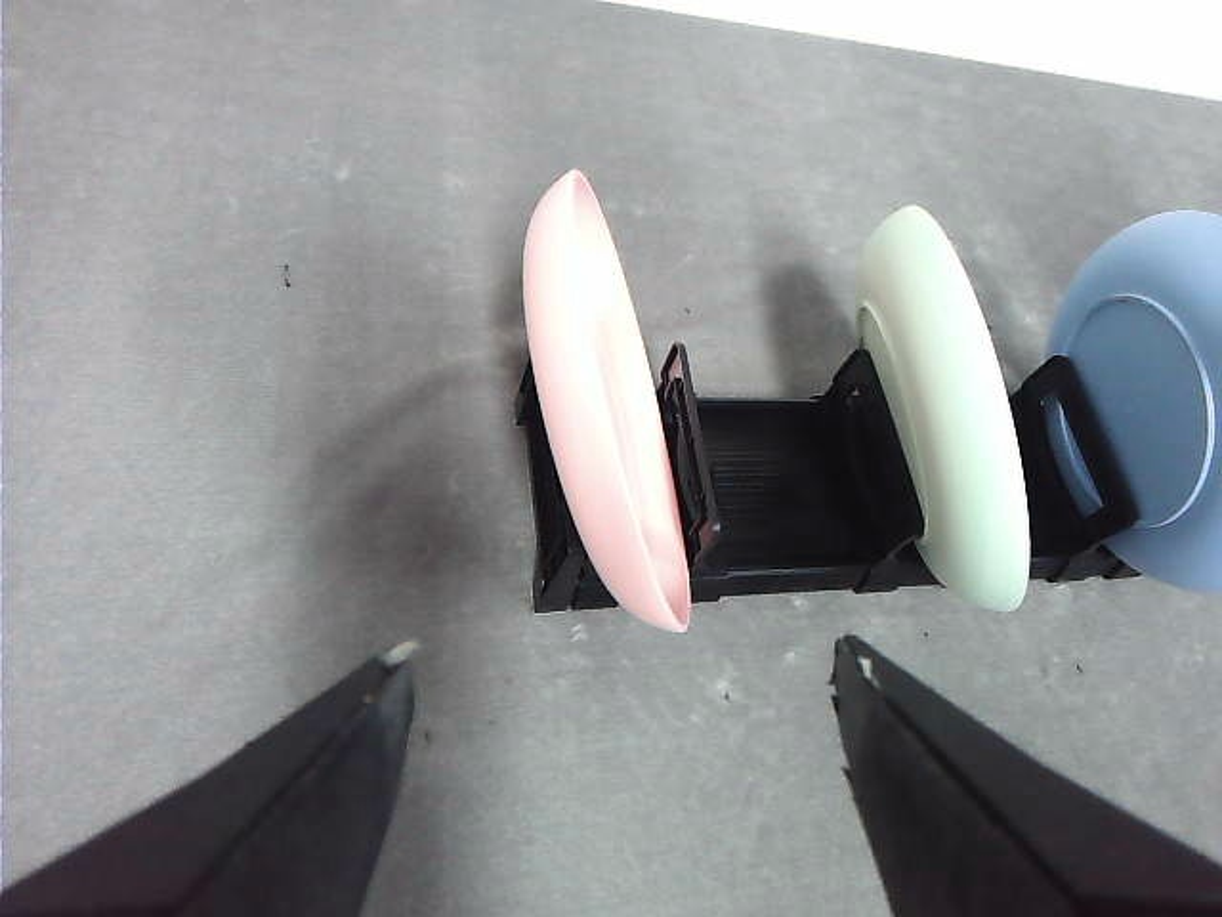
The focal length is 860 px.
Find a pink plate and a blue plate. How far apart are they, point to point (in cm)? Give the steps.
Pink plate: pixel (587, 352), depth ≈ 28.8 cm
Blue plate: pixel (1138, 325), depth ≈ 44.1 cm
Offset across the image ≈ 27.4 cm
Depth offset = 44.1 − 28.8 = 15.3 cm
Distance = √(offset across the image² + depth offset²) = √(27.4² + 15.3²) = 31.4 cm
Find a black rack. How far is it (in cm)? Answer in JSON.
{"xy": [795, 491], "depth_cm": 49.2}
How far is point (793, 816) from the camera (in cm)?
41.3
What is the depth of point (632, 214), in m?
0.57
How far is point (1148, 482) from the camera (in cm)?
44.5
